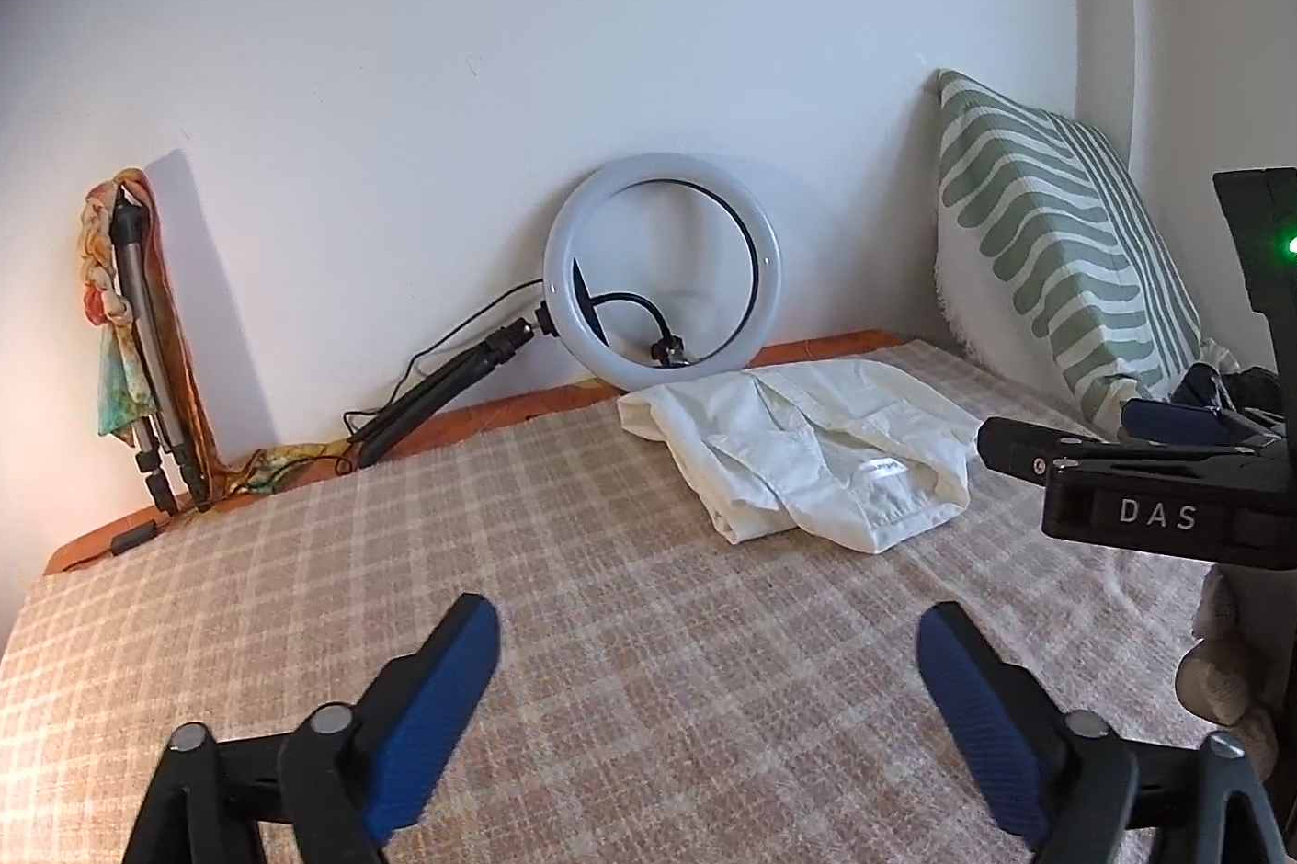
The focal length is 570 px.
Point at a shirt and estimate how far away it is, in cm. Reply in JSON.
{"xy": [812, 458], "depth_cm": 41.1}
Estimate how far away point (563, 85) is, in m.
0.462
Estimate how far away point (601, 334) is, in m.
0.543
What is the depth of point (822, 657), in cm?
29.6
